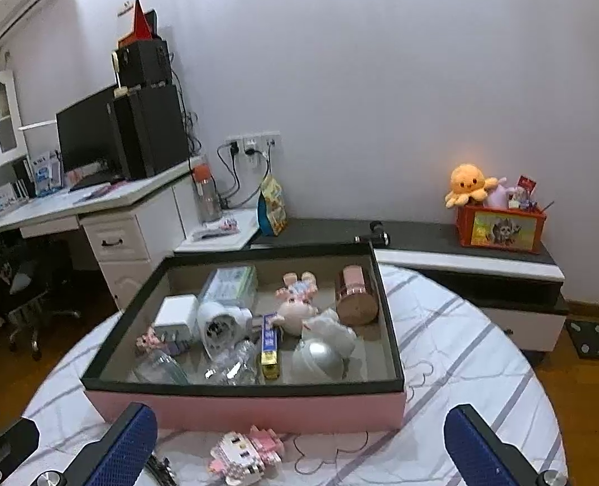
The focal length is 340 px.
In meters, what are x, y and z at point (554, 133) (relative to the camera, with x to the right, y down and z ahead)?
(1.008, -0.503, 1.064)

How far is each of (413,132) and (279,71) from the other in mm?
580

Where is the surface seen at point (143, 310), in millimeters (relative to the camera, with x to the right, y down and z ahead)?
(-187, 75, 378)

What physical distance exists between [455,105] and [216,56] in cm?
98.5

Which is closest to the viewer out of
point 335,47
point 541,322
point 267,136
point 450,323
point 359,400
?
point 359,400

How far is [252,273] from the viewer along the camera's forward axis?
42.7 cm

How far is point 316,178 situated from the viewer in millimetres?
1446

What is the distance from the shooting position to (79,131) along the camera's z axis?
1446mm

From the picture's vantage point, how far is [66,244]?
5.753ft

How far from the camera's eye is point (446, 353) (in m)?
0.308

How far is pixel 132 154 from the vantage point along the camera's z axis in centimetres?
122.8

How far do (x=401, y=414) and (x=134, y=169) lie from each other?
1335 mm

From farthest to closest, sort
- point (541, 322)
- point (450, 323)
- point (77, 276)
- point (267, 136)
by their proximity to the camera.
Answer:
point (77, 276) > point (267, 136) > point (541, 322) > point (450, 323)

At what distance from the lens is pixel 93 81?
148.3 centimetres

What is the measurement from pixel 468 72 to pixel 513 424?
1.284 meters

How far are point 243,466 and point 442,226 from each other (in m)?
1.325

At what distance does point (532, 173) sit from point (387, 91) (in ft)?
2.191

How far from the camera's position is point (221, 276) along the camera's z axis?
0.425 m

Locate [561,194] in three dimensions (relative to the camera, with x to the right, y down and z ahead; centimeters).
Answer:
(109.8, -27.0, 114.8)

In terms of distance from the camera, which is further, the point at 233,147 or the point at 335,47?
the point at 233,147

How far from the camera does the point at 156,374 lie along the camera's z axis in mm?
253

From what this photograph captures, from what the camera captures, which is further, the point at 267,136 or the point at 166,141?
the point at 267,136

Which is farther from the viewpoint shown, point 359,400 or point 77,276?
point 77,276
